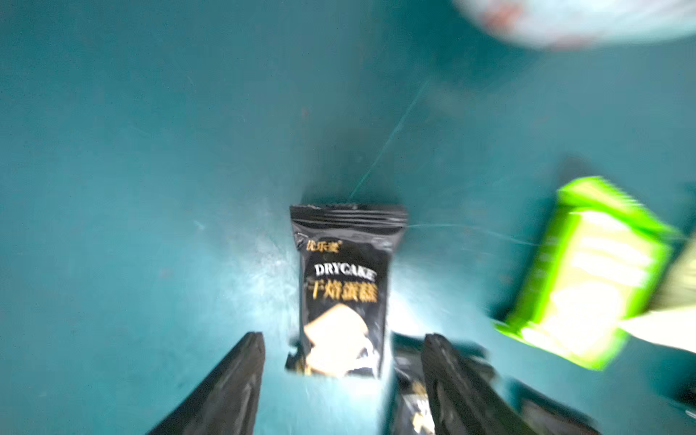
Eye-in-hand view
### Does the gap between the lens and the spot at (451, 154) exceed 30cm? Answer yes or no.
No.

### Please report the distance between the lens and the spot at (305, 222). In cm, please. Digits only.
10.9

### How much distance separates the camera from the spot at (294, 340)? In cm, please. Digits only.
13.1

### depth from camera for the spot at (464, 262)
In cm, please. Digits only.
12.3

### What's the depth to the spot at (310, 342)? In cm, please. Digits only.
11.0

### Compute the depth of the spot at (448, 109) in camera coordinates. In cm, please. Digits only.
11.1

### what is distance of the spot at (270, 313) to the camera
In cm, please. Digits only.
12.9

